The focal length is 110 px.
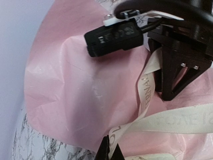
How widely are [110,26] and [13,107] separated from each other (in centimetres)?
57.0

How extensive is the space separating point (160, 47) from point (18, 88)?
556 mm

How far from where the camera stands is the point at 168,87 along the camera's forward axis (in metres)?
0.118

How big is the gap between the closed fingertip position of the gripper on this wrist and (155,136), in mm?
64

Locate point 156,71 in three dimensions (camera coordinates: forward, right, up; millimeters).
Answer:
(137, 62, 15)

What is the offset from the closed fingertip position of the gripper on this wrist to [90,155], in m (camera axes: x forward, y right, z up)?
(0.098, -0.038, -0.093)

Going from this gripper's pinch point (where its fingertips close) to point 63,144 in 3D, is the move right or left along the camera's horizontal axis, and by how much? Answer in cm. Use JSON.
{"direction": "left", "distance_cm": 10.8}

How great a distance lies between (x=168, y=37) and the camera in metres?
0.089

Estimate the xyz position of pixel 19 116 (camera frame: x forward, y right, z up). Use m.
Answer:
(0.402, -0.425, -0.164)

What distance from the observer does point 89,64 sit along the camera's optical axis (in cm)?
12.6

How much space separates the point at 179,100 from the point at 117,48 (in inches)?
4.67

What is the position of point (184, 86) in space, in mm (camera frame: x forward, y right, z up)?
(116, 93, -5)

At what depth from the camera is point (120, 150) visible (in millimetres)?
67

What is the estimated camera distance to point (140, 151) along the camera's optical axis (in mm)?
121

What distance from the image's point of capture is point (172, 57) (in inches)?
3.51

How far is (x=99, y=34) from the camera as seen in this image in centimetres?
8.5

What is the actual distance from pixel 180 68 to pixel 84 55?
10.8 centimetres

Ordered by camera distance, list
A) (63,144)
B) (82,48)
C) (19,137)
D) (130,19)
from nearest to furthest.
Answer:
(130,19)
(82,48)
(63,144)
(19,137)

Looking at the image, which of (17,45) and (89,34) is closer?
(89,34)

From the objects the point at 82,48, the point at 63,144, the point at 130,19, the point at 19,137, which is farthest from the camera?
the point at 19,137

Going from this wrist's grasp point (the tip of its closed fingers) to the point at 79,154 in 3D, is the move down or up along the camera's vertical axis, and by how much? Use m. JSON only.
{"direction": "down", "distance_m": 0.102}

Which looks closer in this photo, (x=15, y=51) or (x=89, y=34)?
(x=89, y=34)

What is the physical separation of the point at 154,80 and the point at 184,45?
6.8 cm

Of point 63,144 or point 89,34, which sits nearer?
point 89,34

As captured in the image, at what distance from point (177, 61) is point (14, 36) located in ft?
1.785

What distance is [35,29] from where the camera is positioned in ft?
1.296

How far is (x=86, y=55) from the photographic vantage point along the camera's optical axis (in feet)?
0.410
